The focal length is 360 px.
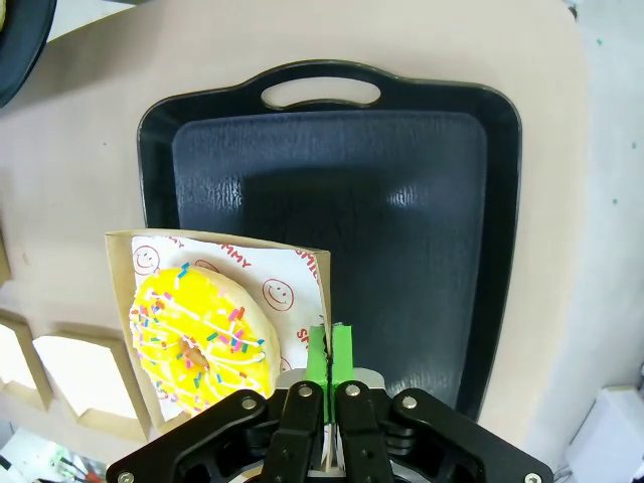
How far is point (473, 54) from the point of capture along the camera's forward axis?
0.23 metres

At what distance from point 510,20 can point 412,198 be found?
171 millimetres

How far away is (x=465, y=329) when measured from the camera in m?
0.30

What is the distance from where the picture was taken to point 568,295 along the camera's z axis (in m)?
0.28

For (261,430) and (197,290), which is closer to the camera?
(261,430)

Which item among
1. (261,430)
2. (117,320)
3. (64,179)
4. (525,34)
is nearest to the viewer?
(261,430)

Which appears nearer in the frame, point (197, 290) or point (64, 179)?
point (197, 290)

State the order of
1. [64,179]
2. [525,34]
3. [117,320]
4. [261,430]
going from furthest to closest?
[117,320], [64,179], [525,34], [261,430]

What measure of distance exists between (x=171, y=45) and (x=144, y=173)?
11.2 cm

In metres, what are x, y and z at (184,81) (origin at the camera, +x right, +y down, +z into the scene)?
(-0.114, -0.138, 0.263)

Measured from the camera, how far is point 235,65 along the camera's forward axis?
0.26m

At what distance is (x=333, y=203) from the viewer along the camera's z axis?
0.28 meters

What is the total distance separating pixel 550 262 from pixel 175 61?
36.3 cm

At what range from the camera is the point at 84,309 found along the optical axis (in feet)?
1.13

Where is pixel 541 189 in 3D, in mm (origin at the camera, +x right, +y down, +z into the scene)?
(179, -49, 259)

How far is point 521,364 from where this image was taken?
31.0 centimetres

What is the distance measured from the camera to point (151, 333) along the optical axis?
17.5 cm

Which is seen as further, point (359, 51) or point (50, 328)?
point (50, 328)

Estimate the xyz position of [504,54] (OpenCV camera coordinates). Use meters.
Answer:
(0.141, -0.151, 0.231)

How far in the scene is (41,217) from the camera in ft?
1.04

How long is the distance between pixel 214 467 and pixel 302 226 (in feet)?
0.71

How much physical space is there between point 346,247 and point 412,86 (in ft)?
0.43

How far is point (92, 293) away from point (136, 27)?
27.1 cm
